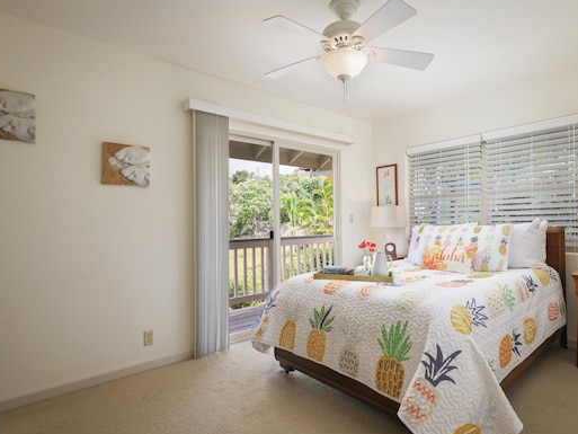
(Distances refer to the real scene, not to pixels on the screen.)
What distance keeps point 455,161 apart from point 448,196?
0.39 metres

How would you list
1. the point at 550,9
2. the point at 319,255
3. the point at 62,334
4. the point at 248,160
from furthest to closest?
the point at 319,255, the point at 248,160, the point at 62,334, the point at 550,9

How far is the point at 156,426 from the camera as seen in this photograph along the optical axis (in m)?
2.01

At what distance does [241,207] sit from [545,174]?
2.93 m

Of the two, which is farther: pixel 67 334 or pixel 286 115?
pixel 286 115

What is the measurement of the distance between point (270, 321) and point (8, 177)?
6.24 ft

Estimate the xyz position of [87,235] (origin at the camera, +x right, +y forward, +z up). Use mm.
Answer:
(-1415, 2586, -130)

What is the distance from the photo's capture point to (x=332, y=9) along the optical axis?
209cm

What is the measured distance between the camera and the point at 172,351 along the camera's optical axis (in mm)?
2948

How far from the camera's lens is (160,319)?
2.90 m

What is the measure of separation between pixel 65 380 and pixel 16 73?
2029 mm

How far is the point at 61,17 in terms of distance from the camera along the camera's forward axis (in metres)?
2.36

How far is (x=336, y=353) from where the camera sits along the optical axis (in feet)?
6.66

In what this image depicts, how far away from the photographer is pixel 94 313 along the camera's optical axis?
2595 millimetres

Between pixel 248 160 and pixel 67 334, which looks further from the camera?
pixel 248 160

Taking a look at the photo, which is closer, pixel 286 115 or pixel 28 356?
pixel 28 356

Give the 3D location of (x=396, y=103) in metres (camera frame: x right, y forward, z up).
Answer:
(1.19, 3.78, 1.25)

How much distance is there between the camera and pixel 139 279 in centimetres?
280

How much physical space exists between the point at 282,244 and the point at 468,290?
247 cm

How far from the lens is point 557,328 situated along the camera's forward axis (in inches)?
103

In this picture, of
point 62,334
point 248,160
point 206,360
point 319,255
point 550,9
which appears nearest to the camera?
point 550,9

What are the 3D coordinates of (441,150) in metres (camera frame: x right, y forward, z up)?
(1.74, 3.87, 0.76)

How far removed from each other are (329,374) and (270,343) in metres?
0.50
